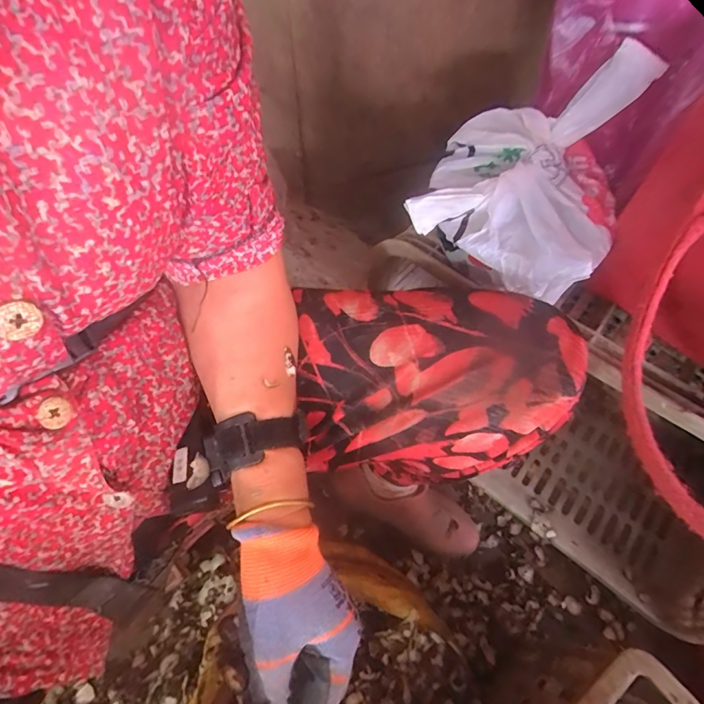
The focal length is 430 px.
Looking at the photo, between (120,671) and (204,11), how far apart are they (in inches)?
28.69

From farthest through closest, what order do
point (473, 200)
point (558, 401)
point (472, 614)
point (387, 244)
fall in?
point (472, 614), point (387, 244), point (473, 200), point (558, 401)

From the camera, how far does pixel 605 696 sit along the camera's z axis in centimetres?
33.3

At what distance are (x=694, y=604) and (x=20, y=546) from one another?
2.306 feet

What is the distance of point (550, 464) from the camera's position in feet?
2.142

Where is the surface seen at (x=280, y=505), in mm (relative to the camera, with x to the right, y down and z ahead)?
(-45, 97, 271)

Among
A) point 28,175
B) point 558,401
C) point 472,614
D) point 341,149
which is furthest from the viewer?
point 341,149

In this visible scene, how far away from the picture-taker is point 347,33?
664 millimetres

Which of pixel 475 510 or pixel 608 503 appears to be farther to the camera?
pixel 475 510

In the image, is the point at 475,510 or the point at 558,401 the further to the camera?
the point at 475,510

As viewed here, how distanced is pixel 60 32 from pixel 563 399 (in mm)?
309

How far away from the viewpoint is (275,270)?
0.324 m

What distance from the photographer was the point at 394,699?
45.3 centimetres

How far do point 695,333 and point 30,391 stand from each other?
41.7cm

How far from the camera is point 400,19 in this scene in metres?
0.595

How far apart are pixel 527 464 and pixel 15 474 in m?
0.622

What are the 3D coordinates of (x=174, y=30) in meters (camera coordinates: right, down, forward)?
(-0.075, -0.135, 0.180)

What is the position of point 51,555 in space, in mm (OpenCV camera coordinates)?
(-190, 128, 271)

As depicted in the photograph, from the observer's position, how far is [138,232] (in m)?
0.207

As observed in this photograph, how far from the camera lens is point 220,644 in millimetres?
510

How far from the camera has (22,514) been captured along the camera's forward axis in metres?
0.246

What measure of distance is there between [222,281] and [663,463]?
0.280m

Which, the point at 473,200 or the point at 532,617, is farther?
the point at 532,617
